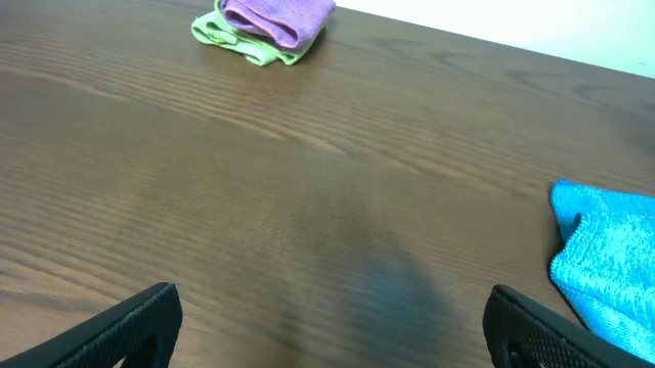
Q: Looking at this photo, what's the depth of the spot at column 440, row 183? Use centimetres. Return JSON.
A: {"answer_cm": 30.7}
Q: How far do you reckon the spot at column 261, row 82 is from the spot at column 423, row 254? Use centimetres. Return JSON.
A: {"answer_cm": 25.5}
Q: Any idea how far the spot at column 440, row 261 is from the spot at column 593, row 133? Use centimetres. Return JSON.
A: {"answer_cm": 30.3}
